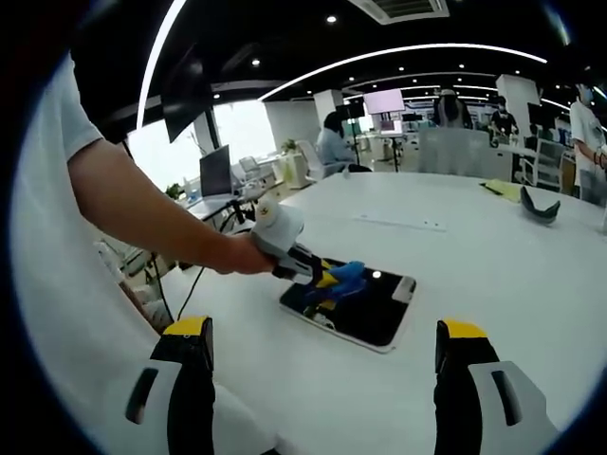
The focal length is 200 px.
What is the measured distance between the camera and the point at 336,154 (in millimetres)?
2332

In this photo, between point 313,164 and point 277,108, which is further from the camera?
point 277,108

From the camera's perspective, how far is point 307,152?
7.737 ft

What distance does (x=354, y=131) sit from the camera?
3655 mm

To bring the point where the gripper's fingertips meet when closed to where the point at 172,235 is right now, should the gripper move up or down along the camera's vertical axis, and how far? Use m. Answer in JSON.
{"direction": "up", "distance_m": 0.050}

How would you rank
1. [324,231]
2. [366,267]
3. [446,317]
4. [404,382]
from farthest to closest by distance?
[324,231] > [366,267] > [446,317] > [404,382]

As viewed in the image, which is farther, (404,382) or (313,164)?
(313,164)

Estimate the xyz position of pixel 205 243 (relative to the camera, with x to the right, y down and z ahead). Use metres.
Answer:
(-0.152, 0.016, 0.243)

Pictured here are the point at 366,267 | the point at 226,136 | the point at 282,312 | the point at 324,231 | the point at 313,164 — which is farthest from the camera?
the point at 226,136

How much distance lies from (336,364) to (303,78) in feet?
17.83

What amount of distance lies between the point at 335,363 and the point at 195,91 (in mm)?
1007

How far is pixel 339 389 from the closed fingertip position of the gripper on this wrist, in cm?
16.6

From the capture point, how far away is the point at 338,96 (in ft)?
16.94

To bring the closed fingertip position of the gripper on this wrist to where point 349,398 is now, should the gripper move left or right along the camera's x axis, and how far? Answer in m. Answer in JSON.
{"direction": "right", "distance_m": 0.030}

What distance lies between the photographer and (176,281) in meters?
0.52

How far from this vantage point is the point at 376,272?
1.258 feet

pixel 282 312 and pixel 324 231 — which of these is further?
pixel 324 231

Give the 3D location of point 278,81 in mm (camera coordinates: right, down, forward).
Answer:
(-970, -3823, 3951)

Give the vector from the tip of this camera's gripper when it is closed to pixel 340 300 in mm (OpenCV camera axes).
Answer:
(32, 67, 213)

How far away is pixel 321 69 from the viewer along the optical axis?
11.296 ft

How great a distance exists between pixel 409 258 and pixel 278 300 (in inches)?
11.43

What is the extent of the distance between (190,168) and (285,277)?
467.0 centimetres

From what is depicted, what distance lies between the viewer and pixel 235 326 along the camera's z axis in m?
0.33

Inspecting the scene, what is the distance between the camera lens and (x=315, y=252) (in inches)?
20.11

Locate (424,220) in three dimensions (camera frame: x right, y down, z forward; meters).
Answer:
(0.316, -0.033, 0.527)

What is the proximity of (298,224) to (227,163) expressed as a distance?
693 mm

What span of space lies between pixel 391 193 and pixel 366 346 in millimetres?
660
